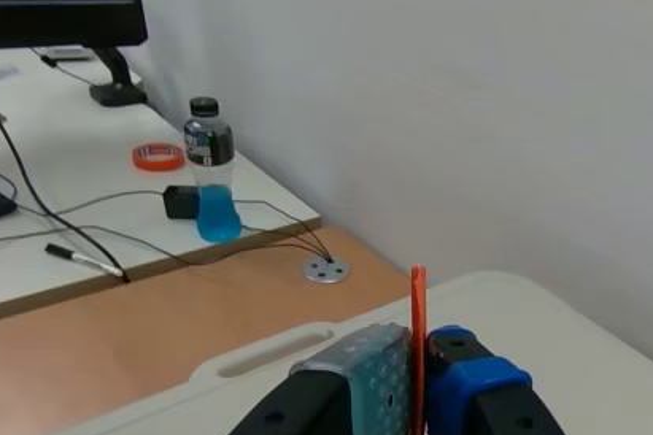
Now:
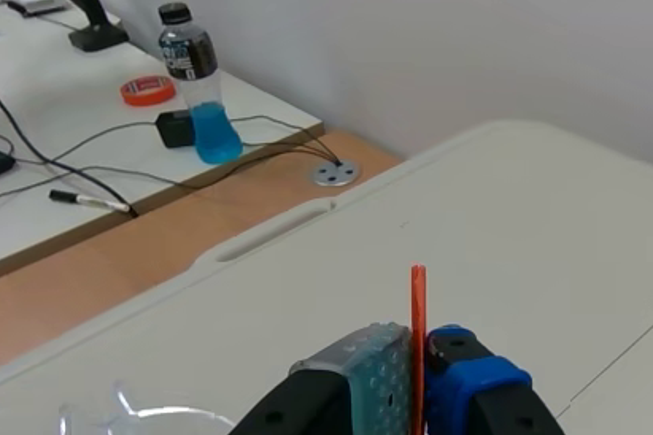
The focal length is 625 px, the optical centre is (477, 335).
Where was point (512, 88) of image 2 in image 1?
[502, 230]
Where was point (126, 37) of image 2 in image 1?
[144, 98]
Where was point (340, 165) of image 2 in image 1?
[331, 263]
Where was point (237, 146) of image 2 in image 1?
[236, 228]
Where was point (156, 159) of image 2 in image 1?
[156, 228]
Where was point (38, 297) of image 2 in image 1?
[18, 351]
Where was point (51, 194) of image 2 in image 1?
[47, 247]
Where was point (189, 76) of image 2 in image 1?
[206, 163]
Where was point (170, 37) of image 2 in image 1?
[195, 126]
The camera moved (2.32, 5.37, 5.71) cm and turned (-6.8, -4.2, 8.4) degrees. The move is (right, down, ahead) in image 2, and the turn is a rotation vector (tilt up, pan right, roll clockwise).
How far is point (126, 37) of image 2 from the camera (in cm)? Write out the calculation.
Match in image 1: (144, 98)
Lens distortion: too large to triangulate
Estimated depth ≈ 136.2 cm
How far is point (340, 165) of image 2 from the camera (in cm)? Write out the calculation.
Match in image 1: (331, 263)
Lens distortion: small
Without the rotation = (331, 263) rotated by (6.8, 4.2, -8.4) degrees = (362, 207)
Parallax in y = 207 − 165 = 42 px
Pixels from centre = 207 − 335 = -128 px
Depth = (focal length × move down − pixels from centre × move ahead) ÷ parallax = (625 × 5.37 − (-128) × 5.71) ÷ 42 = (3356.25 − (-730.88)) ÷ 42 = 4087.13 ÷ 42 = 97.3 cm
